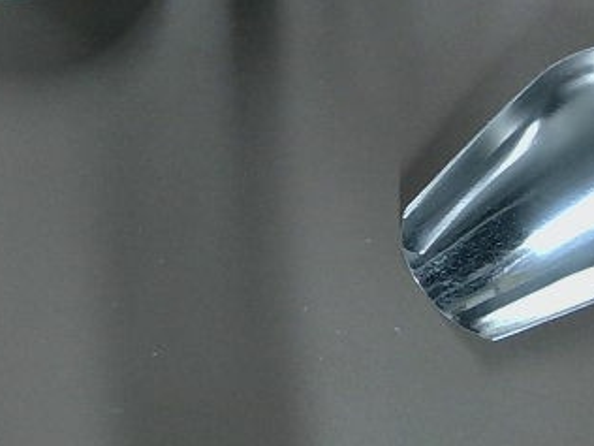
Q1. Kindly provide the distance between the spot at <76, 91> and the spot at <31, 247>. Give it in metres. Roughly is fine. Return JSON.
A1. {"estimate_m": 0.08}

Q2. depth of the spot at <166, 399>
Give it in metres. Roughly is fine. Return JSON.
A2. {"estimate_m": 0.41}

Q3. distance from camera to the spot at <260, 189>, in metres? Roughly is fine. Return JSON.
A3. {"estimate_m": 0.41}

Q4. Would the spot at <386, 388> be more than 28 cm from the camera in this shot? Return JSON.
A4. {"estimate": true}

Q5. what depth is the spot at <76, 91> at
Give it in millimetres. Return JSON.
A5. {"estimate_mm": 414}

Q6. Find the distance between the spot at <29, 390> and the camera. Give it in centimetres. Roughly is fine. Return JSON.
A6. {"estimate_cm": 42}

